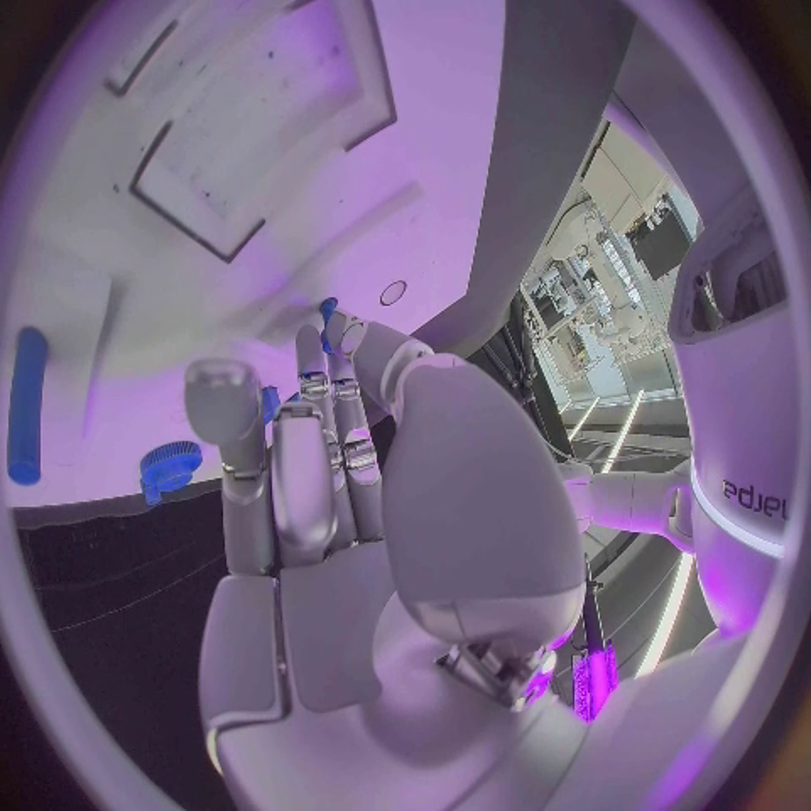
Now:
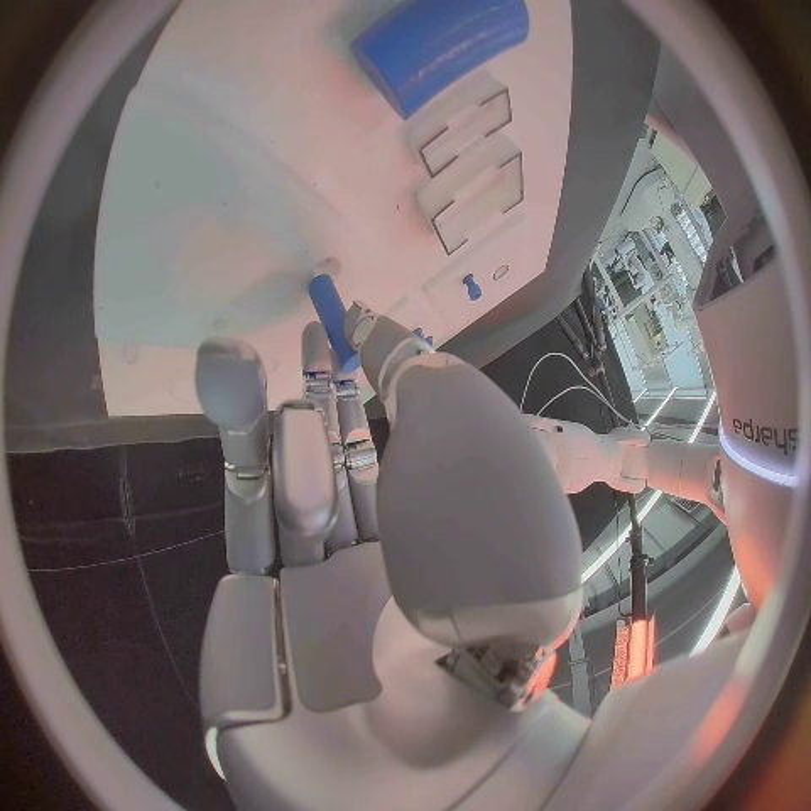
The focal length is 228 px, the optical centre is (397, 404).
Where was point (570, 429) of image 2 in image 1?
hidden
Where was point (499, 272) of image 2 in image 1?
[389, 295]
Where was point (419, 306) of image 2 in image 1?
[256, 357]
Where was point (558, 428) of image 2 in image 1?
hidden
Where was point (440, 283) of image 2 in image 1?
[278, 318]
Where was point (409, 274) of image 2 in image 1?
[207, 311]
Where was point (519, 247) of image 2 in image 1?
[423, 254]
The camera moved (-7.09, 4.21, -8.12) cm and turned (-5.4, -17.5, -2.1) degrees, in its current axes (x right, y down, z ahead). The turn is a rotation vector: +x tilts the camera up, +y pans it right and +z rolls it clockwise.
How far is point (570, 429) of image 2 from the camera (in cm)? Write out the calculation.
Same point in image 1: hidden, so can't triangulate
Depth by eye ≈ 34.0 cm
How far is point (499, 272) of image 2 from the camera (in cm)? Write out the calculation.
Same point in image 1: (389, 295)
Lens distortion: too large to triangulate
Depth by eye ≈ 23.1 cm
